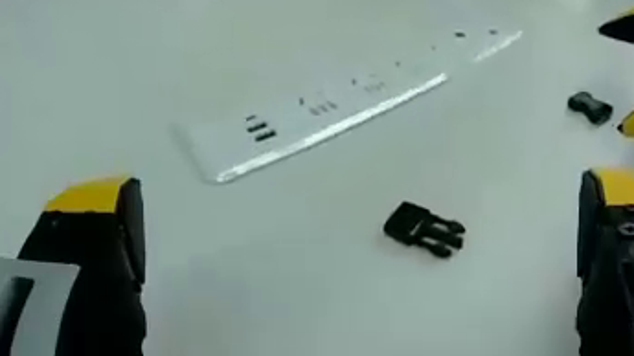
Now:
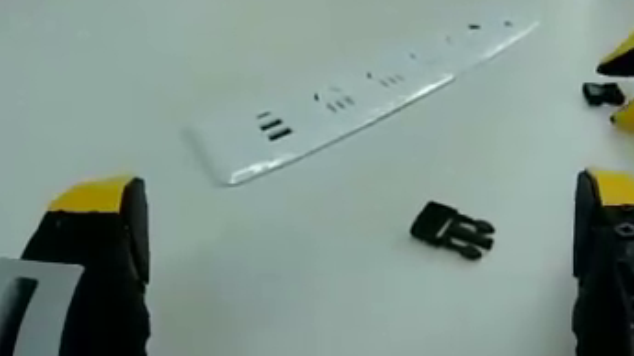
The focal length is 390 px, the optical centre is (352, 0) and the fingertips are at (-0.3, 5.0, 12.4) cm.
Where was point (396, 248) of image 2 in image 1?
[373, 247]
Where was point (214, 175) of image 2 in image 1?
[202, 173]
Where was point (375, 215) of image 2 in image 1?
[356, 215]
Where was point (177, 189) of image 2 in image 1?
[169, 186]
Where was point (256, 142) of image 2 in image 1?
[243, 143]
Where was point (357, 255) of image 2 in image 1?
[335, 252]
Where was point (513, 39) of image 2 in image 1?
[499, 47]
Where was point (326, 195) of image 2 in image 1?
[308, 194]
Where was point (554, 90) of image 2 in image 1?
[539, 97]
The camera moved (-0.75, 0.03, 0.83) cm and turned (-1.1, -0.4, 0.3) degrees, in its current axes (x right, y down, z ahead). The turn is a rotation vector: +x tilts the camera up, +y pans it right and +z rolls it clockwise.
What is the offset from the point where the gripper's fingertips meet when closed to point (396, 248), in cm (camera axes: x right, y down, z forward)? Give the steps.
Match in image 1: (373, 247)
Lens distortion: too large to triangulate
Depth: about 13.2 cm
Right of the camera: about 1.7 cm
Down from the camera: about 9.9 cm
From the fingertips = (right, down, depth) - fingertips = (1.7, 9.9, 13.2) - (-0.3, 5.0, 12.4) = (2.0, 4.9, 0.8) cm
Between the fingers? no
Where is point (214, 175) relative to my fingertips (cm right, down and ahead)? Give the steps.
Match in image 1: (202, 173)
Lens distortion: too large to triangulate
Depth: about 17.0 cm
Right of the camera: about -6.8 cm
Down from the camera: about 8.6 cm
From the fingertips = (right, down, depth) - fingertips = (-6.8, 8.6, 17.0) - (-0.3, 5.0, 12.4) = (-6.5, 3.6, 4.6) cm
Between the fingers? no
